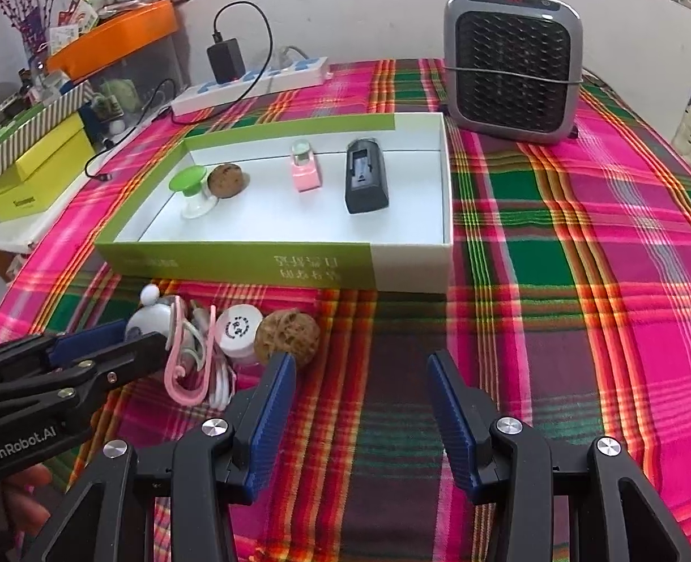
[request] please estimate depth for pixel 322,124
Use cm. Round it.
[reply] roughly 26 centimeters
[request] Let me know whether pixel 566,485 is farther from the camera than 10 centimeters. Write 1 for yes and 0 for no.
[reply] 0
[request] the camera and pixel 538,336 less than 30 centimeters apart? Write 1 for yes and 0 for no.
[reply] 1
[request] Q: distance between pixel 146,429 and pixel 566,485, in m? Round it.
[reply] roughly 0.18 meters
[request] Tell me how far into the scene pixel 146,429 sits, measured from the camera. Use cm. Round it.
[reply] roughly 15 centimeters
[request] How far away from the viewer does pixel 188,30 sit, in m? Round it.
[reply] roughly 0.52 meters
